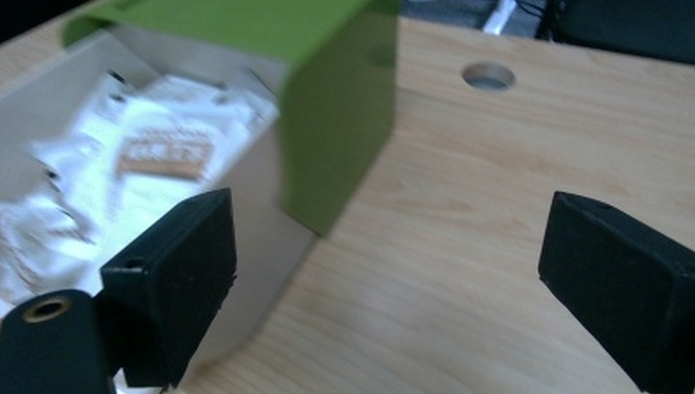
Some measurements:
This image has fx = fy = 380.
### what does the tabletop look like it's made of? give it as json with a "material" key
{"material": "wood or wood-effect laminate"}

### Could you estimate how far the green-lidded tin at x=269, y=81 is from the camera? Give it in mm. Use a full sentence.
The camera sees the green-lidded tin at x=269, y=81 at a depth of 200 millimetres.

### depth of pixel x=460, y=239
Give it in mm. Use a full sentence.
From the look of it, pixel x=460, y=239 is 246 millimetres from the camera.

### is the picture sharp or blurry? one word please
blurry

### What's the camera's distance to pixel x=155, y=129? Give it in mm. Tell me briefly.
Pixel x=155, y=129 is at a depth of 188 millimetres.

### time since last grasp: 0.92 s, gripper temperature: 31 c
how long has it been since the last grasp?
0.92 s

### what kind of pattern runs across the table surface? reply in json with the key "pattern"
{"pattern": "wood grain"}

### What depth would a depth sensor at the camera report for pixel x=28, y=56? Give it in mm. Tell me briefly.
Looking through the camera, pixel x=28, y=56 is about 442 millimetres away.

